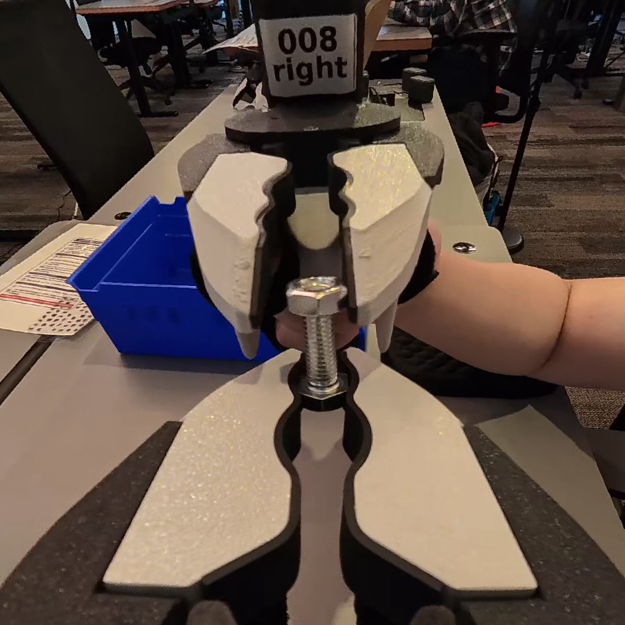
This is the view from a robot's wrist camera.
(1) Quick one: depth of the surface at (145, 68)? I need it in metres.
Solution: Its depth is about 4.78 metres.
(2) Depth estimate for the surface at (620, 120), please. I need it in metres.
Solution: 3.50 metres from the camera.
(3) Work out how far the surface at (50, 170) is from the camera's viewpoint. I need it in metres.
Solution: Depth: 3.22 metres.
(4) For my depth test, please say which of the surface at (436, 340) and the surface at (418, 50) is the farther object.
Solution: The surface at (418, 50) is further.
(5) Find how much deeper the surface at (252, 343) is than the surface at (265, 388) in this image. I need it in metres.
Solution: Just about 0.04 metres.
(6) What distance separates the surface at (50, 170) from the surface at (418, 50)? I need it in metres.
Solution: It's about 2.62 metres.
